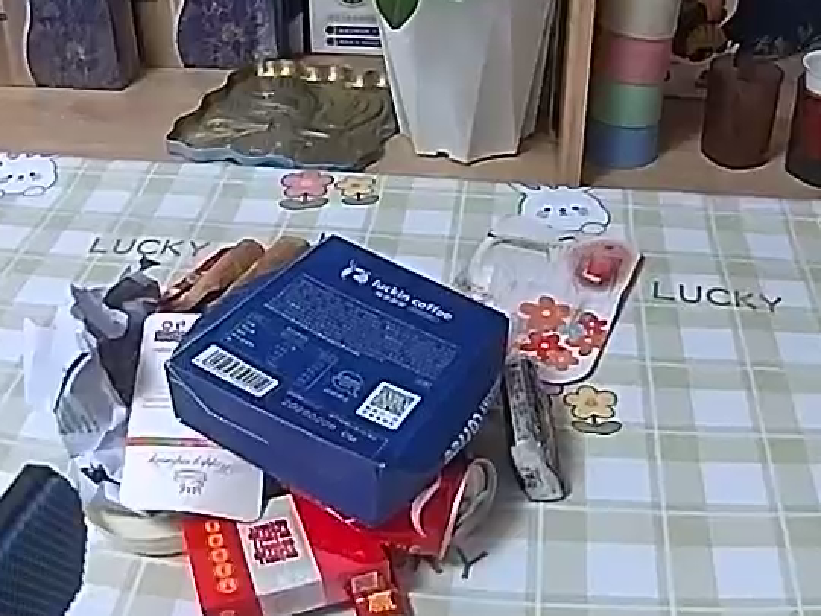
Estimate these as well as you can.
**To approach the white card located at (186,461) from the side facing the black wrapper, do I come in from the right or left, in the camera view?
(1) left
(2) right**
(2)

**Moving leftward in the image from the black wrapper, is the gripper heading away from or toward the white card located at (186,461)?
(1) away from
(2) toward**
(2)

